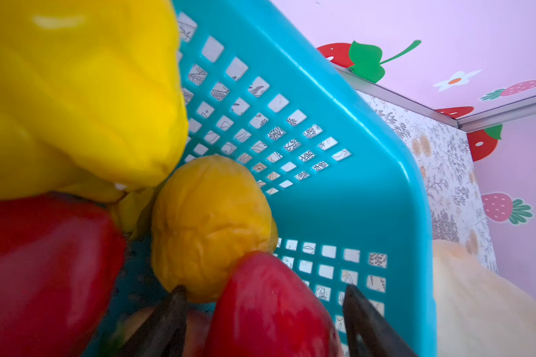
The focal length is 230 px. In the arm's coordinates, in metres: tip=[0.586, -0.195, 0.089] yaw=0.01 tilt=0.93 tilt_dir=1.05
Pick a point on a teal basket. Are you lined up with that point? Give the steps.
Teal basket: at (277, 114)
Where the gripper would land, going straight down: (264, 298)
Offset right in the picture ≈ -0.004 m
Offset up in the picture ≈ 0.069 m
Picture right, in the arm's axes = (cos(yaw), sin(yaw)) = (cos(0.01), sin(0.01)) = (1.000, 0.010)
Picture up, in the arm's axes = (-sin(yaw), cos(yaw)) = (-0.010, 1.000)
Move = offset right · picture right + offset up · picture up = -0.004 · (1.000, 0.010) + 0.069 · (-0.010, 1.000) = (-0.005, 0.069) m
Goal = tip + move = (0.586, -0.195) + (-0.005, 0.069) = (0.581, -0.126) m
Length of the move = √((-0.005)² + 0.069²) = 0.069 m
Lined up (within 0.02 m)? 0.069 ≥ 0.02, so no
